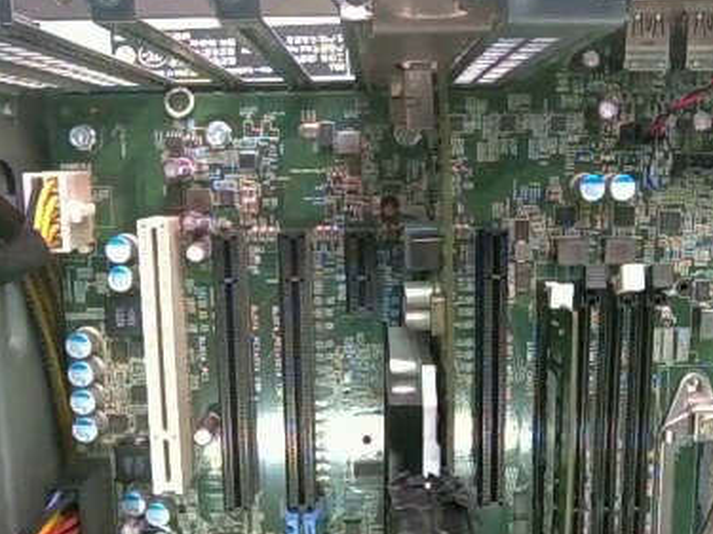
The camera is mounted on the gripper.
Looking through the camera, the gpu near column 417, row 401 is about 17.6 cm away.
From the lens, pixel column 468, row 126 is about 23.0 cm away.
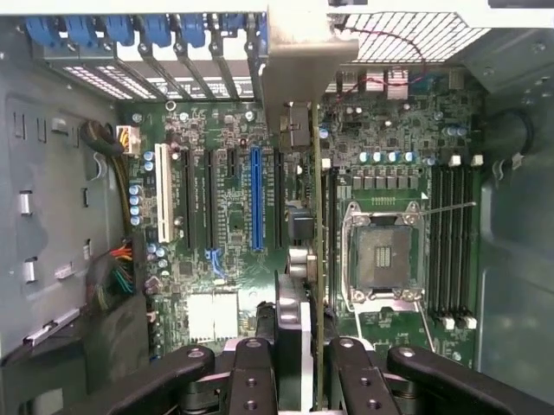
Looking through the camera, the motherboard near column 226, row 217 is about 30.9 cm away.
From the lens, pixel column 290, row 179 is about 30.7 cm away.
